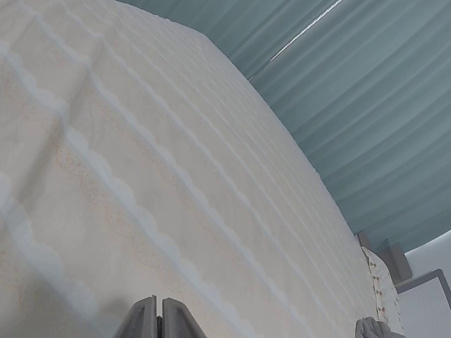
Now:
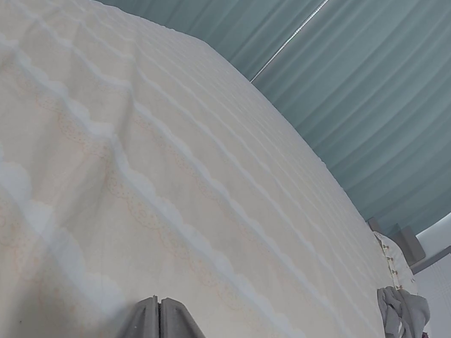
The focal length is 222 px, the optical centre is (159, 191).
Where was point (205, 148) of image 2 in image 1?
[162, 184]
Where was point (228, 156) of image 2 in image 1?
[196, 190]
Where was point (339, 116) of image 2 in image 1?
[340, 124]
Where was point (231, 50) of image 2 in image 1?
[233, 45]
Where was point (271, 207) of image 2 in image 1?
[241, 255]
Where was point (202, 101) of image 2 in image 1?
[177, 112]
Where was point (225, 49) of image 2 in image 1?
[225, 43]
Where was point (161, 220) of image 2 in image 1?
[68, 308]
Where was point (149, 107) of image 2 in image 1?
[91, 132]
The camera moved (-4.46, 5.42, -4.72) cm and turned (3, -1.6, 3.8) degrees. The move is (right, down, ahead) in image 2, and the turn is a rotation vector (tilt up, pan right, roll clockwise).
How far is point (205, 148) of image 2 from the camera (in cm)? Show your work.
Match in image 1: (162, 184)
Lens distortion: small
Corrected for the turn = (162, 184) rotated by (-3, 1.6, -3.8) degrees = (168, 195)
Shift in y = 195 − 148 = 47 px
Pixels from centre = 195 − 191 = 4 px
Depth = (focal length × move down − pixels from centre × move ahead) / shift = (222 × 5.42 − 4 × (-4.72)) / 47 = (1203.24 − (-18.88)) / 47 = 1222.12 / 47 = 26.0 cm
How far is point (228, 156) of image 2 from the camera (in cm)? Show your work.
Match in image 1: (196, 190)
Lens distortion: small
Corrected for the turn = (196, 190) rotated by (-3, 1.6, -3.8) degrees = (203, 199)
Shift in y = 199 − 156 = 43 px
Pixels from centre = 199 − 191 = 8 px
Depth = (focal length × move down − pixels from centre × move ahead) / shift = (222 × 5.42 − 8 × (-4.72)) / 43 = (1203.24 − (-37.76)) / 43 = 1241 / 43 = 28.9 cm
